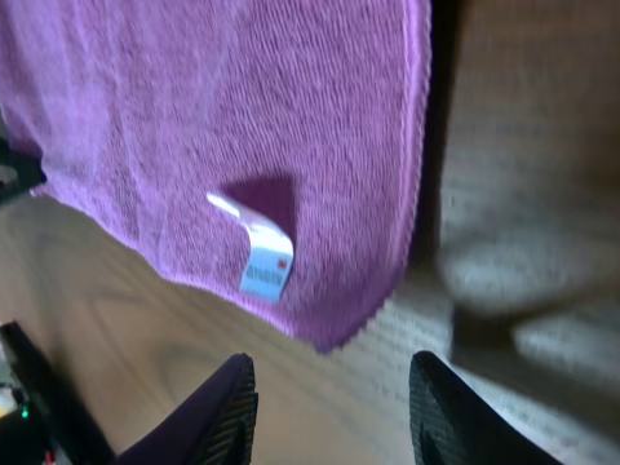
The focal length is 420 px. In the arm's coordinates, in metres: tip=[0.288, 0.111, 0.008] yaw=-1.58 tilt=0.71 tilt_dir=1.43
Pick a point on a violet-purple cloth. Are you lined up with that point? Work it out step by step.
Violet-purple cloth: pixel (177, 98)
Going straight down, the gripper lands at: (385, 337)
Gap right in the image ≈ -0.090 m
Gap up in the image ≈ 0.058 m
Image right, in the arm's axes = (cos(yaw), sin(yaw)) = (cos(-1.58), sin(-1.58)) = (-0.009, -1.000)
Image up, in the arm's axes = (-sin(yaw), cos(yaw)) = (1.000, -0.009)
Move = gap right × image right + gap up × image up = -0.090 × (-0.009, -1.000) + 0.058 × (1.000, -0.009) = (0.059, 0.089) m
New position = tip + move = (0.288, 0.111) + (0.059, 0.089) = (0.347, 0.200) m
Length of the move = √(0.059² + 0.089²) = 0.107 m
Lined up (within 0.02 m)? 0.107 ≥ 0.02, so no
